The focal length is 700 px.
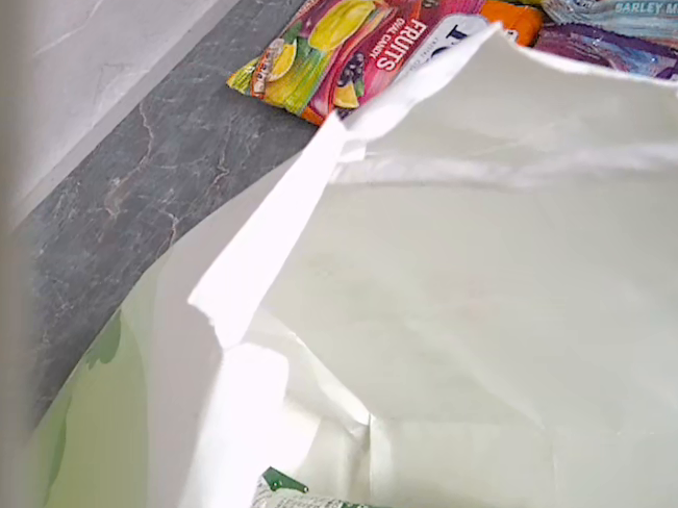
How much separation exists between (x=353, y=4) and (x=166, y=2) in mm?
154

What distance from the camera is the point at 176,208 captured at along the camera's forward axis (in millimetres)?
472

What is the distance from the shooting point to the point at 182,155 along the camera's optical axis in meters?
0.500

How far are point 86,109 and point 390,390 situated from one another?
1.134 ft

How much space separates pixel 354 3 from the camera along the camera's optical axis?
50.7 cm

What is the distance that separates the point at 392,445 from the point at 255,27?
0.360 m

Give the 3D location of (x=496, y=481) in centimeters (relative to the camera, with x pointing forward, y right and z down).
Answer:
(30.7, 6.0, 8.8)

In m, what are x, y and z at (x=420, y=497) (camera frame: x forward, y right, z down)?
(0.310, 0.031, 0.097)

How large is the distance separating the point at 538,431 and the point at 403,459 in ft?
0.178

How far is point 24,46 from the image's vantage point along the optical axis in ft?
1.507

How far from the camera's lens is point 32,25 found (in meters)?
0.463

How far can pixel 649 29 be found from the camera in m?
0.461

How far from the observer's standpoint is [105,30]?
0.515 metres

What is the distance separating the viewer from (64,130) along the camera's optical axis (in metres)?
0.513

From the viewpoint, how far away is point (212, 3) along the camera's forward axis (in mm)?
587

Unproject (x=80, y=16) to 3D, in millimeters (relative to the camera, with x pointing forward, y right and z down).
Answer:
(492, -191, -164)
